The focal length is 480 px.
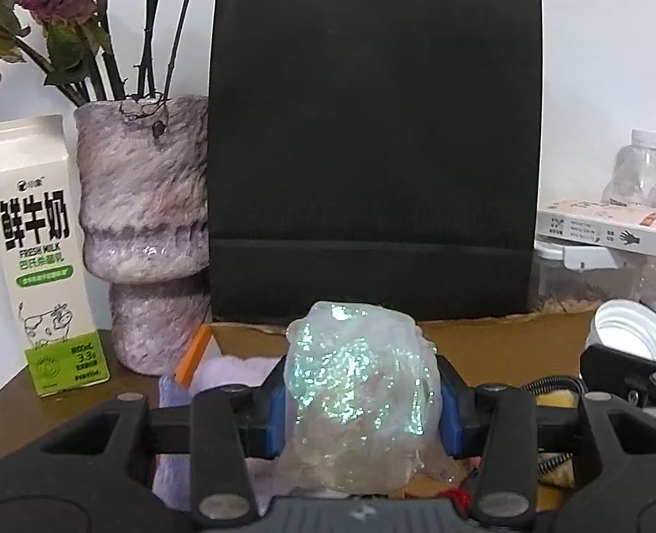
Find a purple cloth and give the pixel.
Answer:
(234, 374)

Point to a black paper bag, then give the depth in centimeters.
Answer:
(374, 151), 33.8 centimeters

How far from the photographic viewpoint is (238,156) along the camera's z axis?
347mm

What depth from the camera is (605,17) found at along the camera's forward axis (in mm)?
378

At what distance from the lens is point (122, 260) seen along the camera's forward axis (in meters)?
0.355

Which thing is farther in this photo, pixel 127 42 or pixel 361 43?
pixel 127 42

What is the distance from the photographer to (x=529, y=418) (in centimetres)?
8.5

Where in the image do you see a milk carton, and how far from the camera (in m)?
(43, 260), 0.336 m

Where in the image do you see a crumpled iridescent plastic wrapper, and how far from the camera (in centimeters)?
(361, 399), 11.8 centimeters

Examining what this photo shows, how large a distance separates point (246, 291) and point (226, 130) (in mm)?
126

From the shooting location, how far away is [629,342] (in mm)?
160

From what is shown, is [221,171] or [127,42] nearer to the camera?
[221,171]

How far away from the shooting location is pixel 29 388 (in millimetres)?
367

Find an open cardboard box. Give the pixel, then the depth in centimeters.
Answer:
[501, 335], 35.3 centimeters

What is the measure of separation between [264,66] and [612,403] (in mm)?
319

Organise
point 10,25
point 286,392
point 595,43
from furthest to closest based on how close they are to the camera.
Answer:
point 595,43 > point 10,25 > point 286,392

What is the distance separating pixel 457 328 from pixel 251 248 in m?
0.168

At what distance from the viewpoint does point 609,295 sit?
1.177ft

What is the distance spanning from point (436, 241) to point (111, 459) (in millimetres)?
306

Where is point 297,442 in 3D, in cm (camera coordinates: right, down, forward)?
(-0.8, 4.5, 11.7)

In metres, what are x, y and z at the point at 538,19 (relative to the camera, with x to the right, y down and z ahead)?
(0.148, -0.177, 0.284)

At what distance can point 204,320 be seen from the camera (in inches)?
16.17
